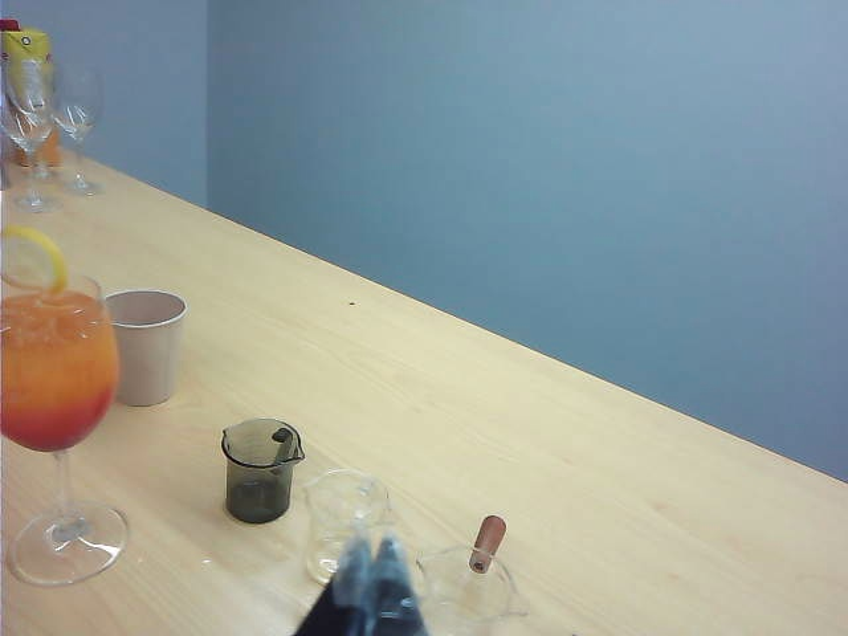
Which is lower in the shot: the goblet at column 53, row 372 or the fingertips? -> the fingertips
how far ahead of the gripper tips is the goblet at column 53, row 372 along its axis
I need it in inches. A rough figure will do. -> about 8 inches
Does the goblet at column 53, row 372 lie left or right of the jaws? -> left
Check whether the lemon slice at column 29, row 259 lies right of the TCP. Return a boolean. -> false
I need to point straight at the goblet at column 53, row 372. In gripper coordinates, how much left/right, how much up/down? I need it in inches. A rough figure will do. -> left: 8 inches, down: 5 inches
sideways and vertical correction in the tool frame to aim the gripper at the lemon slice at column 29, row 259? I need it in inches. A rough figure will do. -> left: 9 inches, down: 3 inches
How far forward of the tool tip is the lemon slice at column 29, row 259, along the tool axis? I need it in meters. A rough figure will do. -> about 0.25 meters
